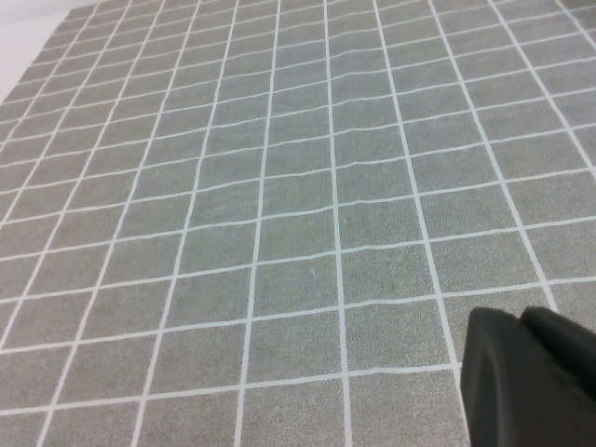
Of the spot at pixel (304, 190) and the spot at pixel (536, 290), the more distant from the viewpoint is the spot at pixel (304, 190).
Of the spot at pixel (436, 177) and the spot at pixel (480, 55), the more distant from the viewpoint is the spot at pixel (480, 55).
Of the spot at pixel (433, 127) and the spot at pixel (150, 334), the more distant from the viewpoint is the spot at pixel (433, 127).
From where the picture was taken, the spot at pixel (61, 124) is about 516 mm away.
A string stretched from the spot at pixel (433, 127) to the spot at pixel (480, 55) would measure 94 mm.
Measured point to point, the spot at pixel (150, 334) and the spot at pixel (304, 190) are 132 mm apart.
